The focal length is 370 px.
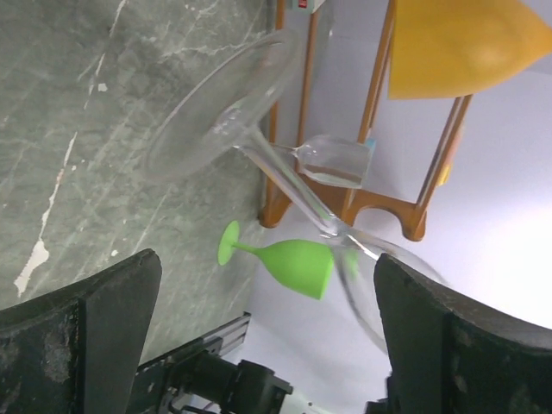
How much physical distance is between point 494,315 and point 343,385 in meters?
0.819

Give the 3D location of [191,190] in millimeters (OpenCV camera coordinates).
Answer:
(-97, -19, 429)

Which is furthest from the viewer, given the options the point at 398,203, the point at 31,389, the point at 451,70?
the point at 398,203

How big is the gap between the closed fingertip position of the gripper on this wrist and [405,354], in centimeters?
6.4

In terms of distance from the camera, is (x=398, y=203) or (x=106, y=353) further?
(x=398, y=203)

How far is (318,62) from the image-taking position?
85.9 cm

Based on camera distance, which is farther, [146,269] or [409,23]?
[409,23]

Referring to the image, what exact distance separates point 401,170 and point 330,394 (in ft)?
1.718

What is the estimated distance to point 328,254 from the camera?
537 millimetres

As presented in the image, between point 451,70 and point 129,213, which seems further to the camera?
point 129,213

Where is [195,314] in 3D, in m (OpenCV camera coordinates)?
(-0.119, 0.159, 0.551)

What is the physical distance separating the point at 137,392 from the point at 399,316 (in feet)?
1.390

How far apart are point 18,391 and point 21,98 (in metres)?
0.195

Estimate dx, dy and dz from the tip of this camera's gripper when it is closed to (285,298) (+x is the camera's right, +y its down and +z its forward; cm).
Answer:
(2.5, 19.4, 70.9)

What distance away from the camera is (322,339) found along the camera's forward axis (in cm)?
83.0

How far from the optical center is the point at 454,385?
0.253 ft

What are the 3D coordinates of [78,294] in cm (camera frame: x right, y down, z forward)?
(-5.0, 2.2, 9.4)

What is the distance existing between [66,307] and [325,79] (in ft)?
2.967

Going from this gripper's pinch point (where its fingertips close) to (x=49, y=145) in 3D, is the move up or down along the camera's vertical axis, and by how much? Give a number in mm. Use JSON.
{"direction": "up", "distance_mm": 57}

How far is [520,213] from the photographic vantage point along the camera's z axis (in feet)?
2.548

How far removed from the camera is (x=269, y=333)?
0.858 metres

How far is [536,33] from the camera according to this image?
0.809 feet

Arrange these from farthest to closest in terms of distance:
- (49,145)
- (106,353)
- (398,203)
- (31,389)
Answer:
(398,203) > (49,145) > (106,353) > (31,389)

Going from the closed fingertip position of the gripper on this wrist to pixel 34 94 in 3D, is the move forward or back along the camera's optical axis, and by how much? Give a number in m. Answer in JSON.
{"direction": "forward", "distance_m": 0.067}

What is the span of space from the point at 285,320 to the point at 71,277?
0.630 m

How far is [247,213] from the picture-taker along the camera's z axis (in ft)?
2.124

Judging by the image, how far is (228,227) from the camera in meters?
0.576
